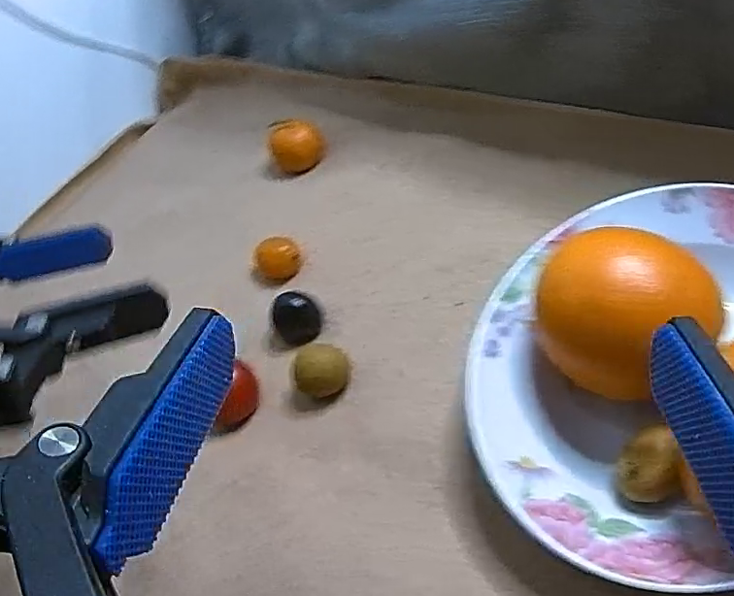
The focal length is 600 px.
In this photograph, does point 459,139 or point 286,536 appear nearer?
point 286,536

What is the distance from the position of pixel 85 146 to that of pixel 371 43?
293 millimetres

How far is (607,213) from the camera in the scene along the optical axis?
253mm

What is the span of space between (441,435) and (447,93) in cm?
22.7

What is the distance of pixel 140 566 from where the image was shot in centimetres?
25.1

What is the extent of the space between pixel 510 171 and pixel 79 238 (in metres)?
0.233

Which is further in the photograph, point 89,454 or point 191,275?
point 191,275

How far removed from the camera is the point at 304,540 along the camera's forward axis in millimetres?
239

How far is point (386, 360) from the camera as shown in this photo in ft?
0.932

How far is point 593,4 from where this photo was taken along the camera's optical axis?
24.9cm

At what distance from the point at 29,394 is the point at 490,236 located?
23.3cm

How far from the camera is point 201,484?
10.69 inches

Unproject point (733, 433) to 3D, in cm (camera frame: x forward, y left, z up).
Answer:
(7.8, -5.4, -2.4)

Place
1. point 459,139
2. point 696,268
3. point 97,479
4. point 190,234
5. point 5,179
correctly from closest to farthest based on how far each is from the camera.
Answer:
point 97,479 → point 696,268 → point 459,139 → point 190,234 → point 5,179

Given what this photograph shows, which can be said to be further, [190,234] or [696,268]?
[190,234]

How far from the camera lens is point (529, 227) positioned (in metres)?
0.302

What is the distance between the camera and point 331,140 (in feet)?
1.343

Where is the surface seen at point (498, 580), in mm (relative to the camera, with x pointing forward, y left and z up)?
(202, -44, -108)

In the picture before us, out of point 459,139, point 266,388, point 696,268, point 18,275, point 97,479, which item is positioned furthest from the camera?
point 459,139

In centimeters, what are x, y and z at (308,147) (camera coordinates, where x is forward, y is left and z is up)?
(38.9, 4.0, 9.9)

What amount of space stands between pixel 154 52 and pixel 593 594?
538mm

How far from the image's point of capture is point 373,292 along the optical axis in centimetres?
31.3

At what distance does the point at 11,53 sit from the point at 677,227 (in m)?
0.496
